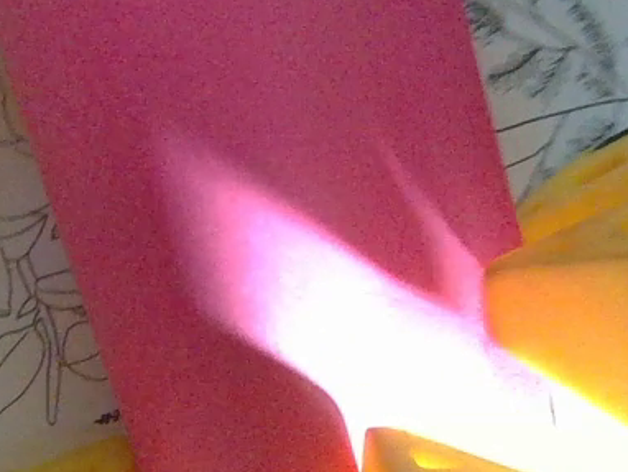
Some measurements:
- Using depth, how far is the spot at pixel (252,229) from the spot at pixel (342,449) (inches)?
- About 1.6in.
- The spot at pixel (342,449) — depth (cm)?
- Roughly 11.0cm.
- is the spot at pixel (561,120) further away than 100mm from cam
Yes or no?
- yes
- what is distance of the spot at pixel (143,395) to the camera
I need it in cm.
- I'd say 9.2cm.
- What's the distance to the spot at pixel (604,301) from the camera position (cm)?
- Its depth is about 9.5cm.
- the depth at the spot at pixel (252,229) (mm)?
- About 99mm from the camera.
